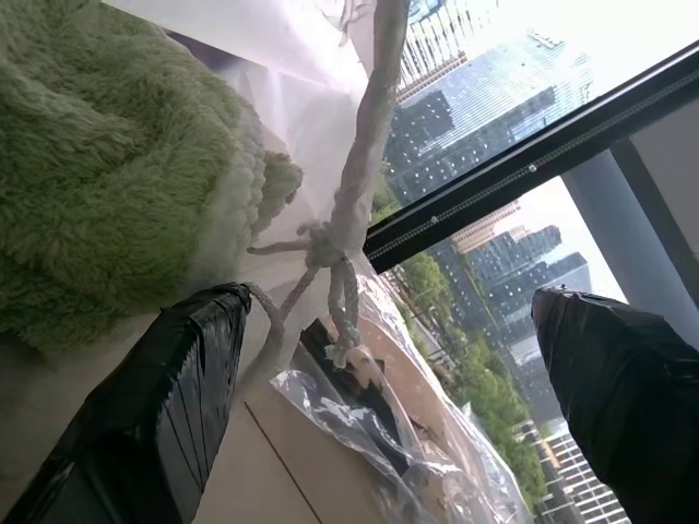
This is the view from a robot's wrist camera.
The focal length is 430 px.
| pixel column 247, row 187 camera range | 104 mm |
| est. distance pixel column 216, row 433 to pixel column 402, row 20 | 93 mm |
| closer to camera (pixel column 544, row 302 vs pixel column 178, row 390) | pixel column 178, row 390 |
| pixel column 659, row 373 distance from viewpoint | 62 mm |
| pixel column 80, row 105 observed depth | 89 mm |
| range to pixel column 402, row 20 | 94 mm |
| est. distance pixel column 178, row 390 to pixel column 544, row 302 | 78 mm |
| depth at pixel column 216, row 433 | 80 mm |
